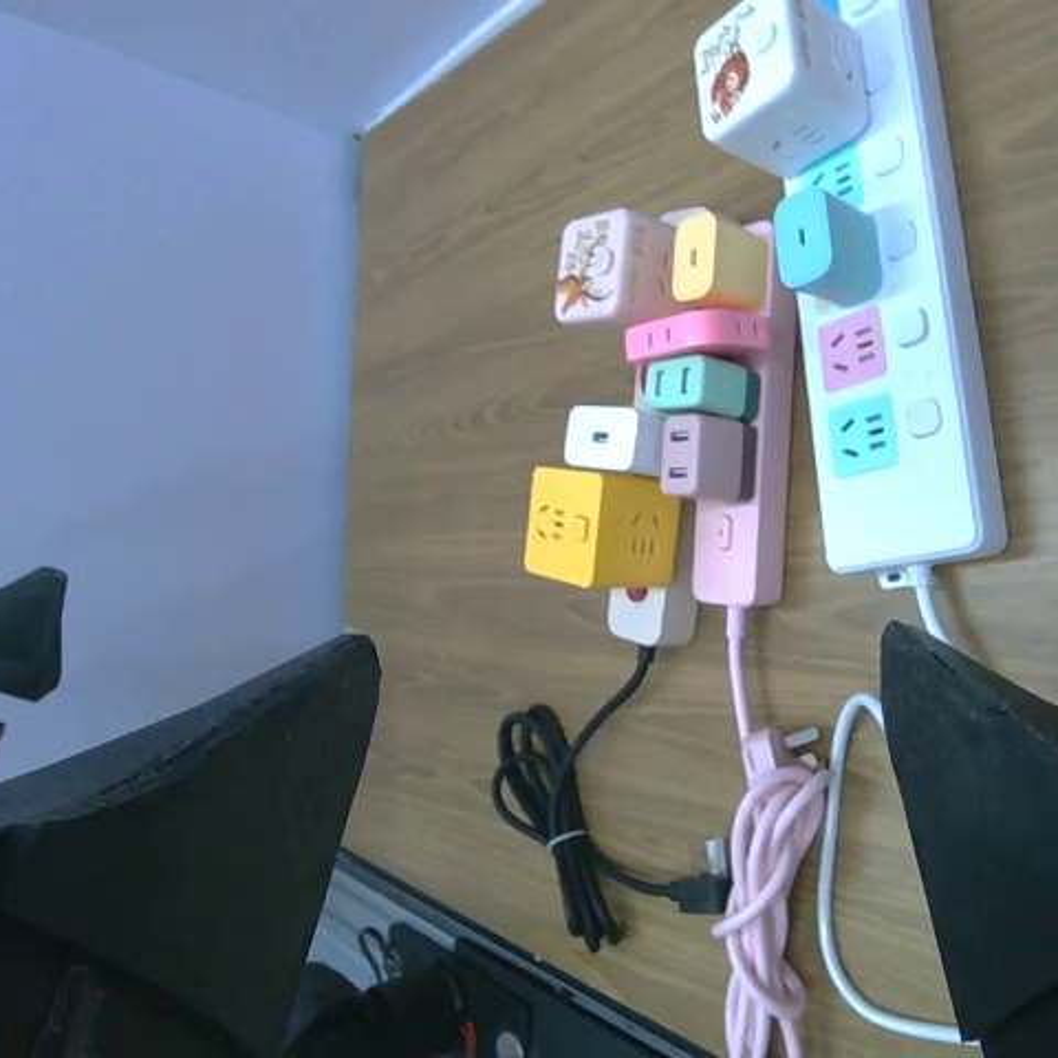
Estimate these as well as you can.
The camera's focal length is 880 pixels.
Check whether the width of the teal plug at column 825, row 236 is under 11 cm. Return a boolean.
true
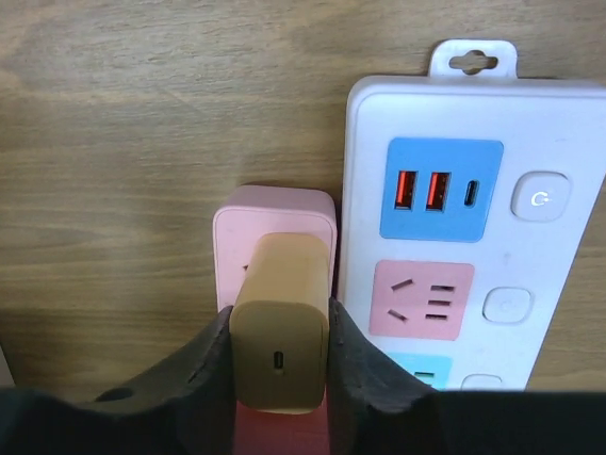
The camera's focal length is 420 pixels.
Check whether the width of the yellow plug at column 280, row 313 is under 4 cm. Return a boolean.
true
